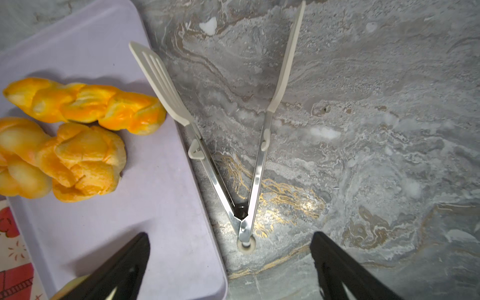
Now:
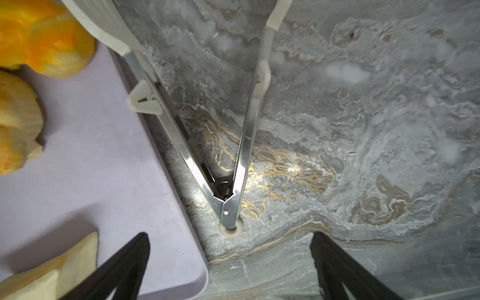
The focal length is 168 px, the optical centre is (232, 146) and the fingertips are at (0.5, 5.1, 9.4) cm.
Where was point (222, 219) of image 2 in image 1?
[239, 235]
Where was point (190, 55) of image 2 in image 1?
[221, 121]
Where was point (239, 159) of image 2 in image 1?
[252, 189]
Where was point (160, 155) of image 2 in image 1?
[197, 185]
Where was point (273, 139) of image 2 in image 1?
[276, 176]
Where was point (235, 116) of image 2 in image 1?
[249, 160]
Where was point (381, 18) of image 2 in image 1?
[343, 100]
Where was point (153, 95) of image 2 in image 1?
[199, 147]
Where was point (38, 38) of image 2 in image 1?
[141, 117]
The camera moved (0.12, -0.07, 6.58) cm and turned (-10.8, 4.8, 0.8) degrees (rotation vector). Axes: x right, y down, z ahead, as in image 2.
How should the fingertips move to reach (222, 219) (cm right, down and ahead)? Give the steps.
Same point in image 1: (239, 235)
Lens distortion: small, but non-square pixels can throw off triangulation
Depth by eye ≈ 14.8 cm
Right of the camera ≈ -0.9 cm
Down from the camera ≈ 6.0 cm
From the fingertips = (right, down, depth) - fingertips = (-0.9, 6.0, 14.8) - (0.5, 5.1, 9.4) = (-1.4, 0.9, 5.4) cm
Would the fingertips close on that exact spot? no
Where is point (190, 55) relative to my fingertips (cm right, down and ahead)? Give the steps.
Same point in image 1: (221, 121)
Lens distortion: small, but non-square pixels can throw off triangulation
Depth by eye ≈ 12.9 cm
Right of the camera ≈ -3.2 cm
Down from the camera ≈ -6.5 cm
From the fingertips = (right, down, depth) - fingertips = (-3.2, -6.5, 12.9) - (0.5, 5.1, 9.4) = (-3.7, -11.6, 3.5) cm
Would the fingertips close on that exact spot? no
